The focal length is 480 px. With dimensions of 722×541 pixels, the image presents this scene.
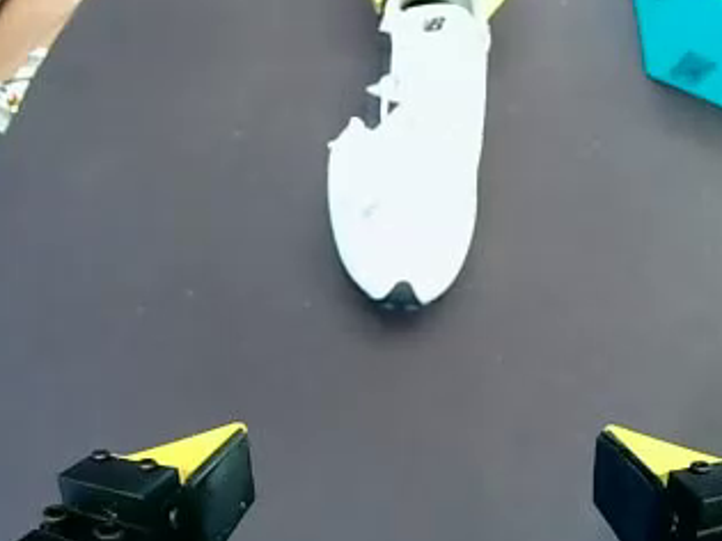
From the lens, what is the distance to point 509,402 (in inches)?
13.04

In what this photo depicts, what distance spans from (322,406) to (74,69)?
405 millimetres

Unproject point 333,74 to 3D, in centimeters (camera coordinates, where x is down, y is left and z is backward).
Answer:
(-17.2, 2.8, -40.1)

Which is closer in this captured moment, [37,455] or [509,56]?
[37,455]

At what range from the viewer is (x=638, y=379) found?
0.337 m

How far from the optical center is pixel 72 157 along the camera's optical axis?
1.224ft

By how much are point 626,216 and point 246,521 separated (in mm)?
394

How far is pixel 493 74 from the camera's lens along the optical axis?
0.410 metres

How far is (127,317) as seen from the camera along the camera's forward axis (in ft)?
1.109

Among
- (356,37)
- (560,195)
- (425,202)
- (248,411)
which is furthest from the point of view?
(356,37)

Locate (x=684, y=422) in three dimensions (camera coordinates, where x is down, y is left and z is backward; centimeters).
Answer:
(13.3, -26.8, -32.6)

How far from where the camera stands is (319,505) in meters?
0.308

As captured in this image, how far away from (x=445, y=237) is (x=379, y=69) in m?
0.192

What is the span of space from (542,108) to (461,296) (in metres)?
0.197

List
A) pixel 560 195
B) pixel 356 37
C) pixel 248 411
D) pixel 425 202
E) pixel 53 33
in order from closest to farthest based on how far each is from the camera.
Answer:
1. pixel 425 202
2. pixel 248 411
3. pixel 560 195
4. pixel 356 37
5. pixel 53 33

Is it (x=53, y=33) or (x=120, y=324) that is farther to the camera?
(x=53, y=33)

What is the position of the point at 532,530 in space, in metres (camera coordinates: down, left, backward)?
(0.195, -0.121, -0.304)

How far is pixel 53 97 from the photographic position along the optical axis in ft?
1.280

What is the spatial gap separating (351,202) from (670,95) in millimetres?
380

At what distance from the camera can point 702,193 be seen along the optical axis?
387mm

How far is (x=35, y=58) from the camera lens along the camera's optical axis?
4.202 ft

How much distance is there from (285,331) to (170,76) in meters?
0.258

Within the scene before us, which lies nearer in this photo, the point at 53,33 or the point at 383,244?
the point at 383,244
